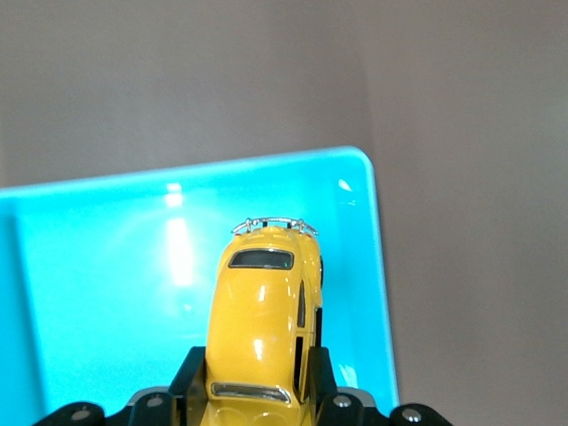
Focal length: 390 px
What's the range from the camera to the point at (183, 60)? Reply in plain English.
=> 349 millimetres or so.
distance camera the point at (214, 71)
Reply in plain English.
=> That's 350 millimetres.
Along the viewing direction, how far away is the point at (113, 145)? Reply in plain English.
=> 347 millimetres from the camera.
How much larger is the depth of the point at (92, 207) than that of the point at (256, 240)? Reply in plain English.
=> Approximately 191 millimetres.
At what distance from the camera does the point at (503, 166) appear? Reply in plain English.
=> Estimated at 361 millimetres.
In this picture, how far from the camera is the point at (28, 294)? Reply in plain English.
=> 343 millimetres or so.
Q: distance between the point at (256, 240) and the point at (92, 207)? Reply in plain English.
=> It comes to 249 millimetres.
